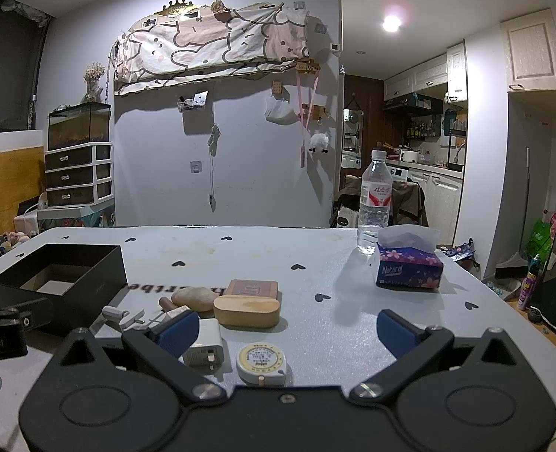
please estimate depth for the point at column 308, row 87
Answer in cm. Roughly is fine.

114 centimeters

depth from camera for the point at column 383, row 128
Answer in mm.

3134 millimeters

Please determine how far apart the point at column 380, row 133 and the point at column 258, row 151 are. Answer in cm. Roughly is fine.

249 centimeters

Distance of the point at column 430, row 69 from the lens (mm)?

1958 millimeters

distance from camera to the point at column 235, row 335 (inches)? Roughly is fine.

12 inches

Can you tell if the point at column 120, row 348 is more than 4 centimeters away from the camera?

Yes

